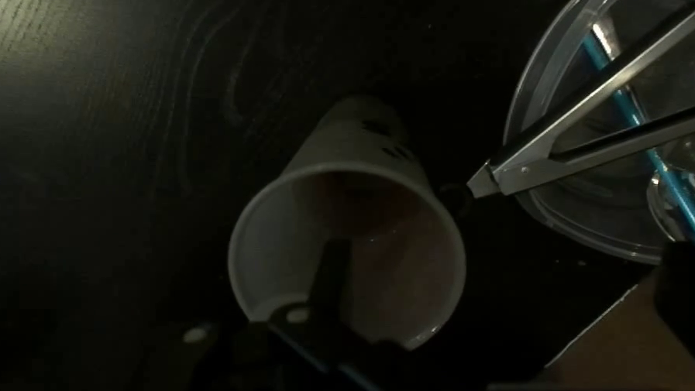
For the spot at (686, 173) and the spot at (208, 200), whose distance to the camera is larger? spot at (208, 200)
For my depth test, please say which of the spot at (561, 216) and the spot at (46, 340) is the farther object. spot at (46, 340)
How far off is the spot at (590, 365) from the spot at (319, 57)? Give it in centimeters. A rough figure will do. 31
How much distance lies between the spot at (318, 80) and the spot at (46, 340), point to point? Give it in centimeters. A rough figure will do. 31
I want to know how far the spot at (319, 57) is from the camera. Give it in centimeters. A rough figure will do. 37
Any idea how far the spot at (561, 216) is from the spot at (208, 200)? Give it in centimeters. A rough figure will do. 24
